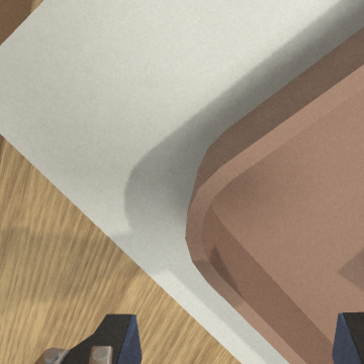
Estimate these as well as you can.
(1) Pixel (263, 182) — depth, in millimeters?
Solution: About 215 millimeters
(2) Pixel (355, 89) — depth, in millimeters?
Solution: About 140 millimeters
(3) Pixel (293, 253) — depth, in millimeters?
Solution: About 234 millimeters
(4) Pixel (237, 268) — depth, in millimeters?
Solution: About 211 millimeters
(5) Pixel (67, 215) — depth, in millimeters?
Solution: About 248 millimeters
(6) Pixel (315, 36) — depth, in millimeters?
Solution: About 180 millimeters
